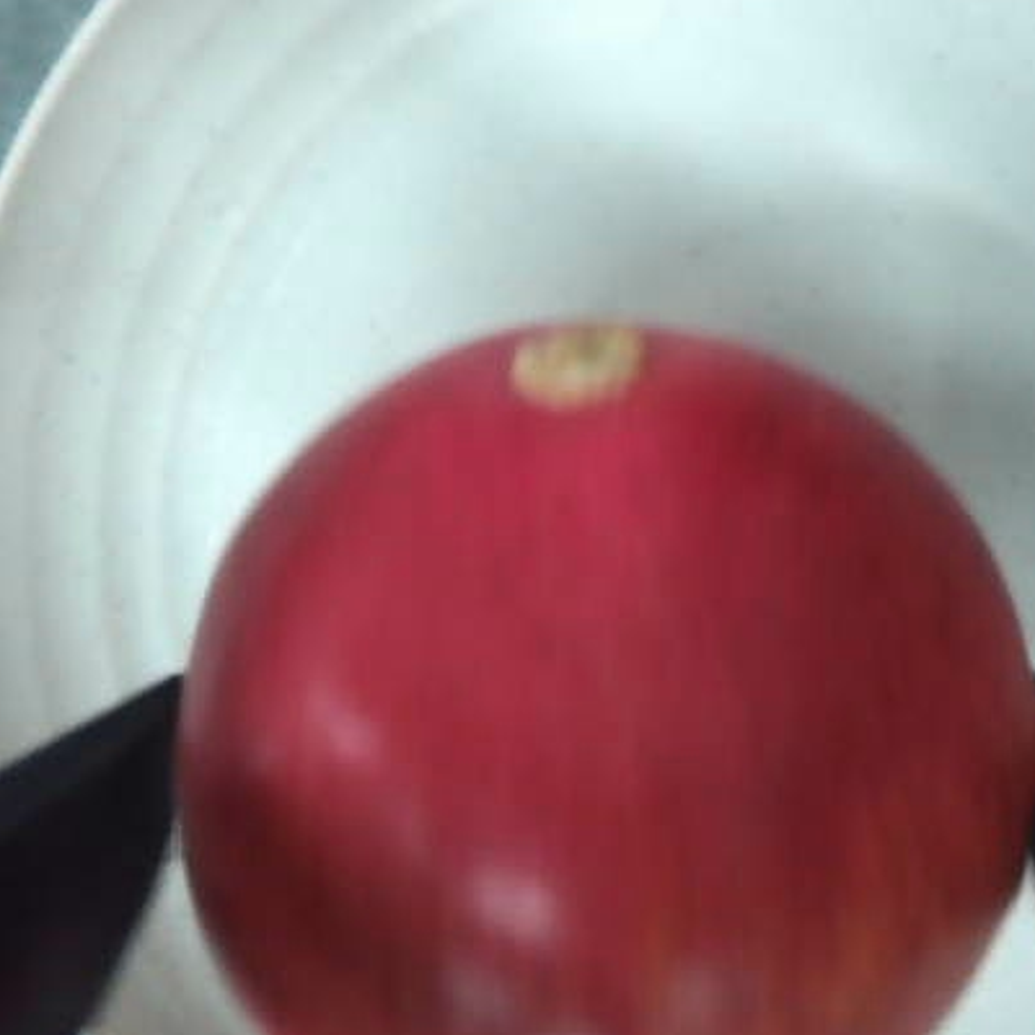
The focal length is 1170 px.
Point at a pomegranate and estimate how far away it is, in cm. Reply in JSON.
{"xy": [604, 694], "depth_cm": 8.0}
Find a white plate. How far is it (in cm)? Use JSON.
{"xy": [992, 122], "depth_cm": 12.9}
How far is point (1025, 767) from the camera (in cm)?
9.4
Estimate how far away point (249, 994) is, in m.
0.088
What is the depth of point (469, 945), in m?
0.077
